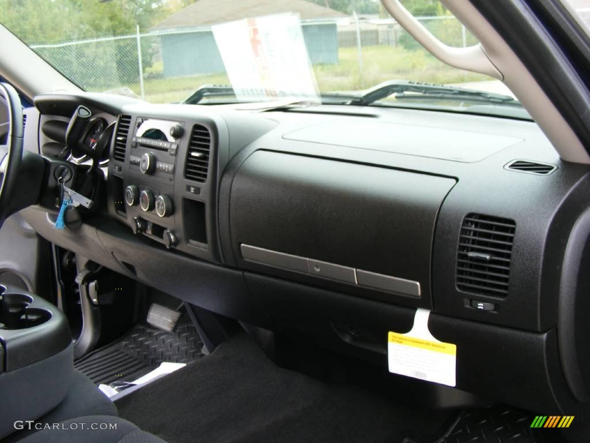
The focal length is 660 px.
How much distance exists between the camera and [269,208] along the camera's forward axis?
6.30ft

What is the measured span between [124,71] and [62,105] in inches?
18.6

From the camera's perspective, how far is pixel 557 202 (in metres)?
1.44

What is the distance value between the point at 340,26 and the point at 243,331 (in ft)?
4.27

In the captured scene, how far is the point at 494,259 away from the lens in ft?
4.87

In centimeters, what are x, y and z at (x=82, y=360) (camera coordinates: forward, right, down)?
(292, -94, 61)

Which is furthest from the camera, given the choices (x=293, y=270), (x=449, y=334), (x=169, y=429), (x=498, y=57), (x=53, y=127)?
(x=53, y=127)

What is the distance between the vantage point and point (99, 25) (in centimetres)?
300

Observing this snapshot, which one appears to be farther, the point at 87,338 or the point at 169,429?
the point at 87,338

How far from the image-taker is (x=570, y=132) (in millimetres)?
1423

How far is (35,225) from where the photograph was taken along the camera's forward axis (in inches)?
116

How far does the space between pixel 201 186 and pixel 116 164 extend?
534 mm

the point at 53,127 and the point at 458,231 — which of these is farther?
the point at 53,127

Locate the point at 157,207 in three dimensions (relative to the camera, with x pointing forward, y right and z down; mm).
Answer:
(2215, -460, -45)

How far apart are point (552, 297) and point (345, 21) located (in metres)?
1.42

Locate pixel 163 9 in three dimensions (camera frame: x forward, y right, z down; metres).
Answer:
(2.94, -0.58, -0.94)

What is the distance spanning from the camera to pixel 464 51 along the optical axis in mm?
1367

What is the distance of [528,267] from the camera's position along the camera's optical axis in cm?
143

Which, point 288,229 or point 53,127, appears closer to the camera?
point 288,229

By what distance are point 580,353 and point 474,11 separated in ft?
2.81

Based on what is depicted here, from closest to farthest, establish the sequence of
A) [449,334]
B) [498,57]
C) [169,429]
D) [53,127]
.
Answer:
[498,57]
[449,334]
[169,429]
[53,127]

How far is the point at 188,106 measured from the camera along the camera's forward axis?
2.35 metres

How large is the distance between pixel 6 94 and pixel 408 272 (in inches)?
52.6
